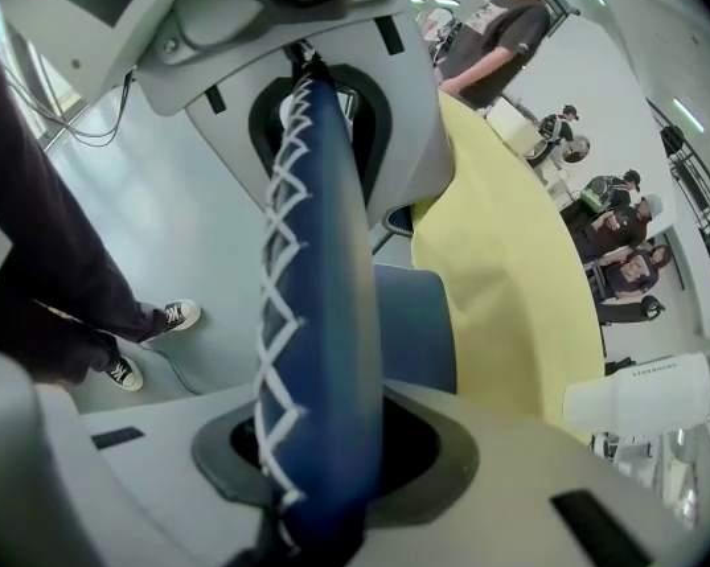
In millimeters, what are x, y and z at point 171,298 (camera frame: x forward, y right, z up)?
(668, -794, -66)

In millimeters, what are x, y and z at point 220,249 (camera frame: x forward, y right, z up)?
(843, -654, 168)

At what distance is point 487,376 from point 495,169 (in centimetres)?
44.4

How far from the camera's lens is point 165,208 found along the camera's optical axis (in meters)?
0.772

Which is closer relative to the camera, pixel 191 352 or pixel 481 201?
pixel 481 201

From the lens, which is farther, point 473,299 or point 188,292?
point 188,292

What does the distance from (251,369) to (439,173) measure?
90.1 centimetres

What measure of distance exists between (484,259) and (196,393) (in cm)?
100.5

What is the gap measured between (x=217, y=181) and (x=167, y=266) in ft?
1.974

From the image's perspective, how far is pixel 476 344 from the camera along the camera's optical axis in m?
0.297

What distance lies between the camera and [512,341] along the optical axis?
242mm

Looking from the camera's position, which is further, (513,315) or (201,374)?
(201,374)

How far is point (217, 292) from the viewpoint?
76.6cm

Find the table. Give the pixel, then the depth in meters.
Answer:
(503,279), 0.266 meters

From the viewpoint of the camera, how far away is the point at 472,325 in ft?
1.014

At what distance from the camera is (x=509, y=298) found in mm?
253

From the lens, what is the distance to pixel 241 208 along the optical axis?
3.179 feet

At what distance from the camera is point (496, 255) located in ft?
0.914
